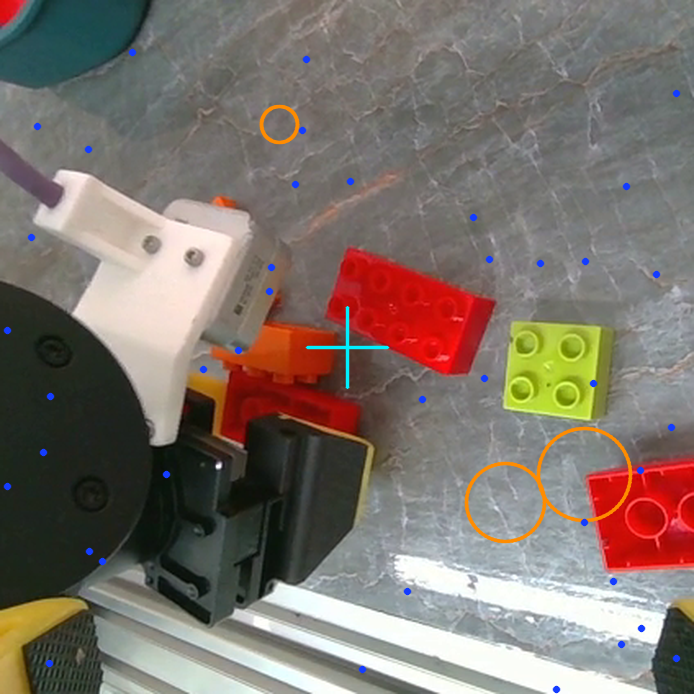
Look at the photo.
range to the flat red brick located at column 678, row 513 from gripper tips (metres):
0.138
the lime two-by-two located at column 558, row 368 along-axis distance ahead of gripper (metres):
0.129
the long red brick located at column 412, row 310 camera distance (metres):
0.249
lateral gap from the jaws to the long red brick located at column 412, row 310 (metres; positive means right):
0.014
